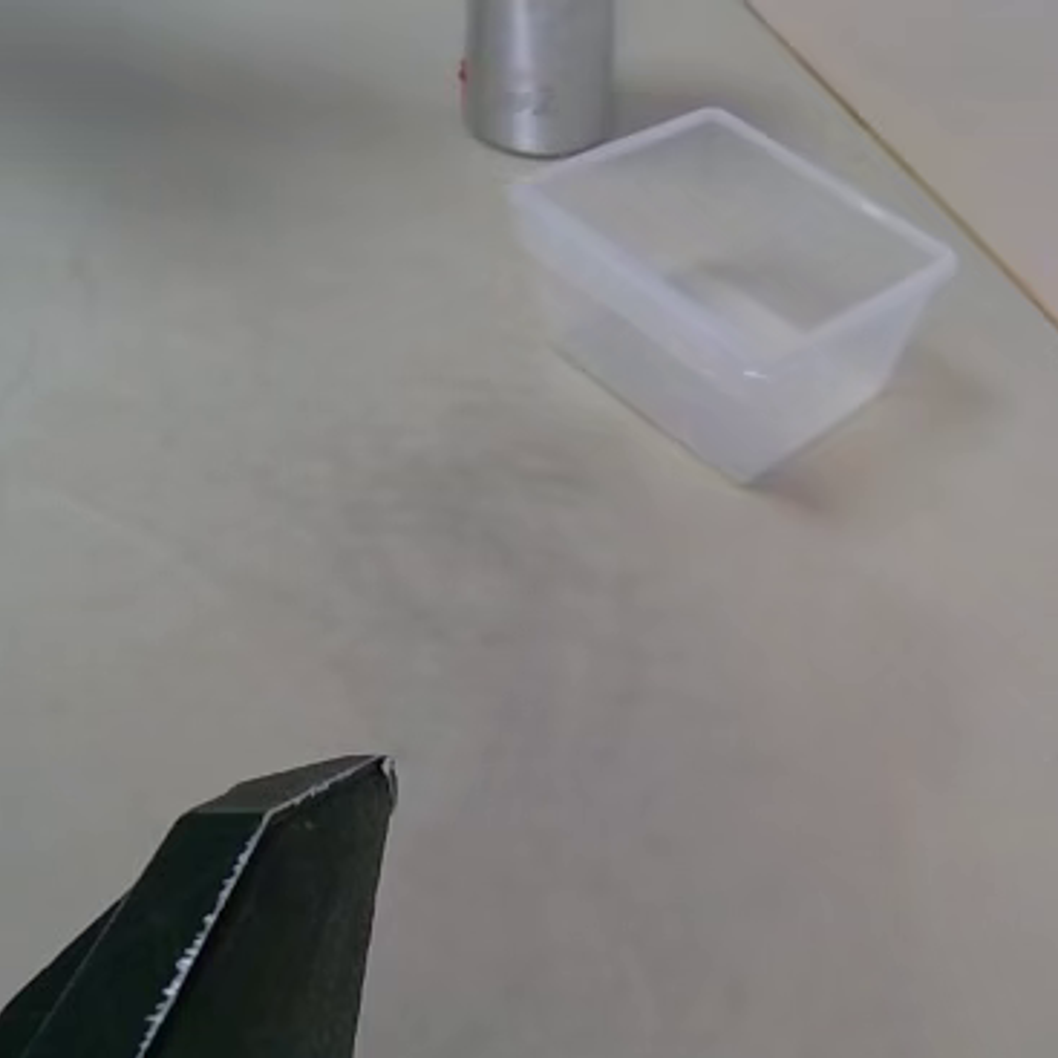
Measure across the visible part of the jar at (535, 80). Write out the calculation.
Actual span ≈ 5.0 cm
Edge pixels: (459, 80), (612, 80)
Span in the image = 612 - 459 = 153 px
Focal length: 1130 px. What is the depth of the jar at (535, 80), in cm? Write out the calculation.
Depth = focal length × actual span / span in the image = 1130 × 5.0 / 153 = 36.9 cm
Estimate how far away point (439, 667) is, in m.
0.25
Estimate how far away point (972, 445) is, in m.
0.32
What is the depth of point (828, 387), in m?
0.29
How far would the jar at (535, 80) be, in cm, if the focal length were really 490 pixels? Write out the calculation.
Depth = focal length × actual span / span in the image = 490 × 5.0 / 153 = 16.0 cm
